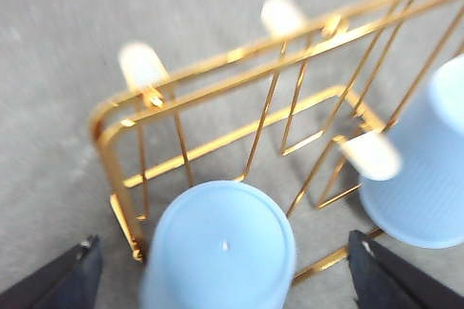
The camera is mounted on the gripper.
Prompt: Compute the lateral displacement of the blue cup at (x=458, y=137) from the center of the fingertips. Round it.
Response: 11 centimetres right

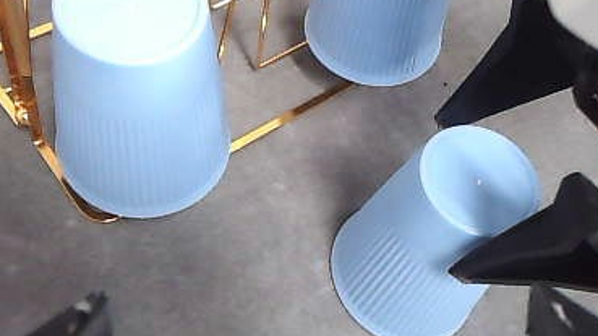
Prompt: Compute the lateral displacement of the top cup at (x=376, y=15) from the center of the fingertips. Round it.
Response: 3 centimetres right

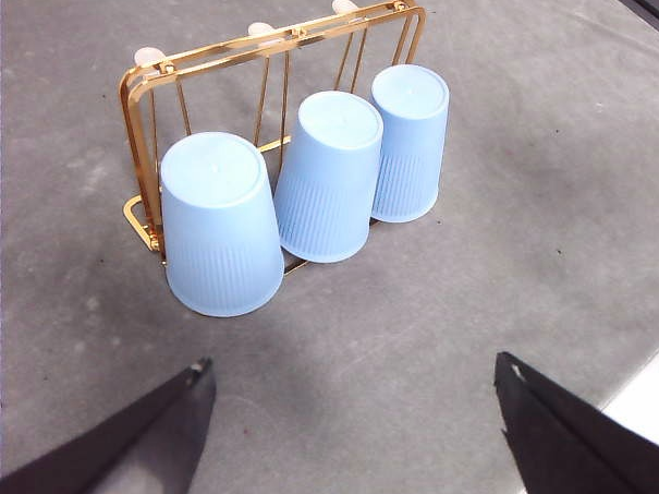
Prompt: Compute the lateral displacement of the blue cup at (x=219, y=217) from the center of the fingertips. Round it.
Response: 8 centimetres left

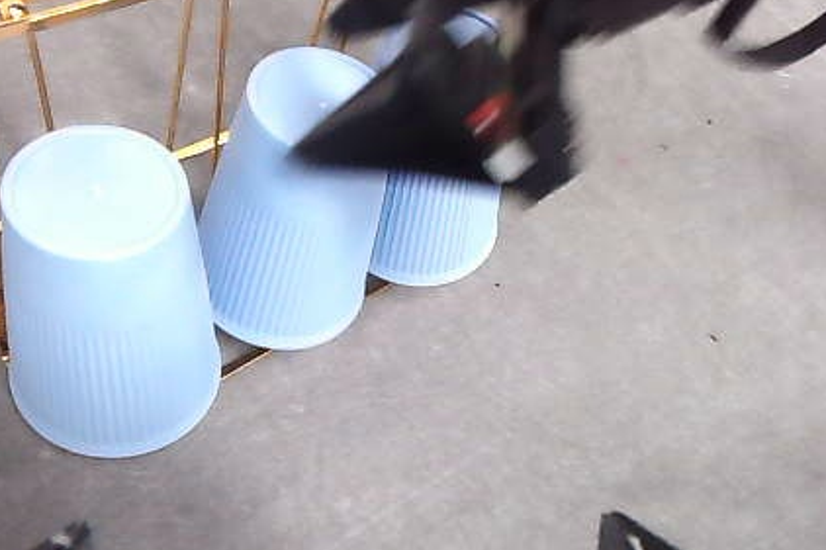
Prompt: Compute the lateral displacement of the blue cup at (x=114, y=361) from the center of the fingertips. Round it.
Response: 8 centimetres left

